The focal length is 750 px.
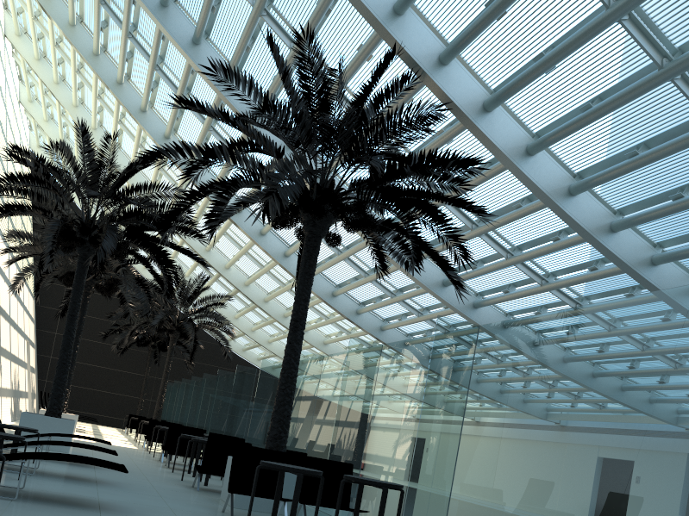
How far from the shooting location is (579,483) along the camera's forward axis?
19.2 feet

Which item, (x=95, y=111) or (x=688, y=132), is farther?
(x=95, y=111)

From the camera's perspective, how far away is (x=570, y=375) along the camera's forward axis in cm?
640

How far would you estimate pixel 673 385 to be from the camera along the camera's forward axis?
5.23 metres

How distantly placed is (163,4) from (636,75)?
34.6 ft

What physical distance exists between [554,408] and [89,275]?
17.2 meters

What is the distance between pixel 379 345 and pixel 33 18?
19.7 m

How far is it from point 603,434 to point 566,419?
522mm

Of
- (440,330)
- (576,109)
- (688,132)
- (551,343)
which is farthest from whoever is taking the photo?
(576,109)

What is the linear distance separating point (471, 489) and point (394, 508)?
188cm

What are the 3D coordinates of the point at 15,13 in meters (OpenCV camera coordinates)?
(-10.75, -7.82, 26.54)

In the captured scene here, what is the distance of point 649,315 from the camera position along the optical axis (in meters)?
5.69

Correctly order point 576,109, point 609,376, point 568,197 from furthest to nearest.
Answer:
point 568,197 > point 576,109 > point 609,376

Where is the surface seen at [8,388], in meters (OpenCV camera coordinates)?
(-10.49, 4.03, 23.17)

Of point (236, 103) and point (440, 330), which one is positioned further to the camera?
point (236, 103)

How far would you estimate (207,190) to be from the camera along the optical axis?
465 inches

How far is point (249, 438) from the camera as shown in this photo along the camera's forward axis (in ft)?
51.1

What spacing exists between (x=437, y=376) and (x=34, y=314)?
3332cm

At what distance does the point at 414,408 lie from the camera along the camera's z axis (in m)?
9.23

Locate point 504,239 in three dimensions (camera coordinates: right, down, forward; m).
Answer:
(3.22, -0.36, 15.50)

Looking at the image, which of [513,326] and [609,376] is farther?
[513,326]

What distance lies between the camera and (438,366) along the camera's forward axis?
314 inches

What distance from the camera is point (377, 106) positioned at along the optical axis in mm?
11825
